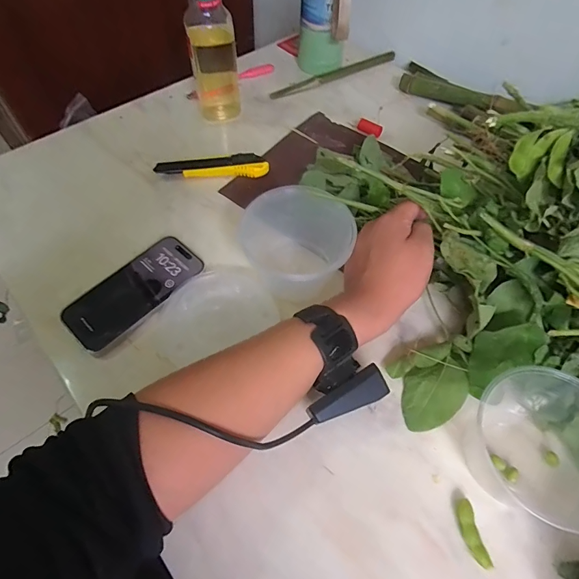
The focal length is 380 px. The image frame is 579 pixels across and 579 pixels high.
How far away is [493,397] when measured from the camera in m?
0.357

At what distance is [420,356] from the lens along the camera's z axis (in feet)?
1.194

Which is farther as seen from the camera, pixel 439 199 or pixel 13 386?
pixel 13 386

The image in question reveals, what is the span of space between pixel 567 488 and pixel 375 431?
0.535 ft

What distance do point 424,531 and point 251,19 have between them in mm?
1041

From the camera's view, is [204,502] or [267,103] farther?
[267,103]

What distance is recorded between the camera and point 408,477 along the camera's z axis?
0.326 meters

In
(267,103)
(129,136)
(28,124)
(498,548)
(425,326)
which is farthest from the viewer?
(28,124)

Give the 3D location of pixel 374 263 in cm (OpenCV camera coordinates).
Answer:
(7.6, -2.3, 34.2)

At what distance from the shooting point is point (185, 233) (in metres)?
0.474

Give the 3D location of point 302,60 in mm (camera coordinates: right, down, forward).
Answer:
(22, -396, 660)

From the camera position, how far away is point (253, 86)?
0.646 meters

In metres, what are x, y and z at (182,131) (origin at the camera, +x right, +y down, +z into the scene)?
(-0.172, -0.254, 0.614)

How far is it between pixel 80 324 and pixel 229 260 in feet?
0.549

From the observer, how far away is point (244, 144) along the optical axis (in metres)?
0.565

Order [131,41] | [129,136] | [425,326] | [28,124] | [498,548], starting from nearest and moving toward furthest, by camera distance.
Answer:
[498,548] → [425,326] → [129,136] → [28,124] → [131,41]

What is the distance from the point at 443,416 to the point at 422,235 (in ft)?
0.541

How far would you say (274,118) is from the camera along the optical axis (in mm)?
603

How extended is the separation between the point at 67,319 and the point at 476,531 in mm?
418

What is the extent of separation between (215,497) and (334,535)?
0.100 m

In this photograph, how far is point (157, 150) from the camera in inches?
22.00

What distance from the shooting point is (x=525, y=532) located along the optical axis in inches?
12.05

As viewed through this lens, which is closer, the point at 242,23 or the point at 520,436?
the point at 520,436
